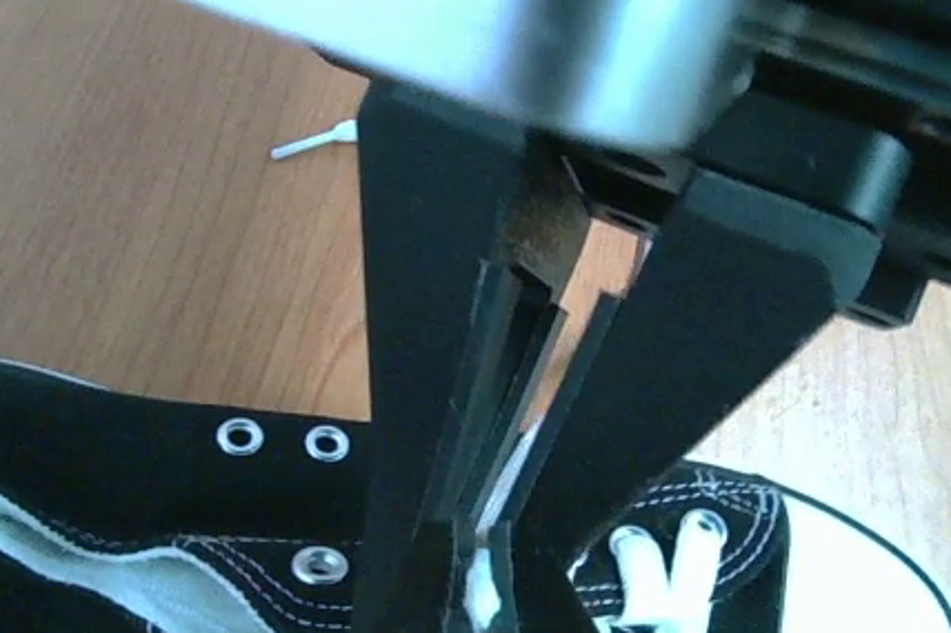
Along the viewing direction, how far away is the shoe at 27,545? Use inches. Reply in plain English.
Approximately 5.9 in.
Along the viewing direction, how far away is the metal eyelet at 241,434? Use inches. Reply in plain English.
Approximately 6.8 in.
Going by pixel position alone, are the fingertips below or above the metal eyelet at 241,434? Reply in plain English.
In the photo, the fingertips are below the metal eyelet at 241,434.
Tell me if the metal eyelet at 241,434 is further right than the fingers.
Nope.
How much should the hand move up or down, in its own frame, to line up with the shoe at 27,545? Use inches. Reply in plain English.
The up/down move of the end effector in its own frame that lines it up with the shoe at 27,545 is 1.4 in down.
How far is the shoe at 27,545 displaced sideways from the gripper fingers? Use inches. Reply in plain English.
For the shoe at 27,545: 3.1 in to the left.
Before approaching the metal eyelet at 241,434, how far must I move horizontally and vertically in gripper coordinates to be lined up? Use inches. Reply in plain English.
To line the gripper up with the metal eyelet at 241,434 in its own frame, it should move 1.9 in to the left and 1.2 in down.
